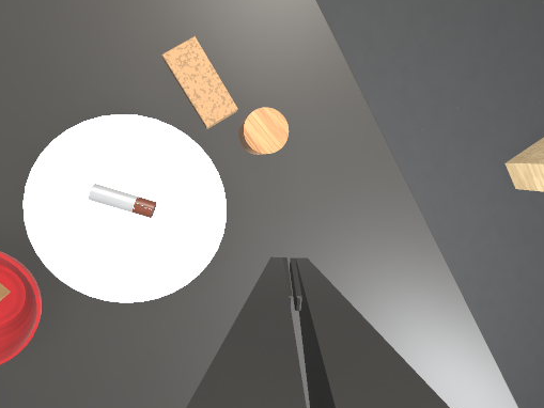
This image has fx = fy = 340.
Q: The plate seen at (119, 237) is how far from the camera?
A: Maybe 14.9 in.
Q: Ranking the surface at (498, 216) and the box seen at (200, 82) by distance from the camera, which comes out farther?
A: Looks like the surface at (498, 216).
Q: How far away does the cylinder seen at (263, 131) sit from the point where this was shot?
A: The depth is 13.2 in.
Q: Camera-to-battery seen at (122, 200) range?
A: Close to 14.1 in.
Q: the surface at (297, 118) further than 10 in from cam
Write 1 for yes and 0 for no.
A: 1
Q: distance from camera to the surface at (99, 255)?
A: About 14.8 in from the camera.
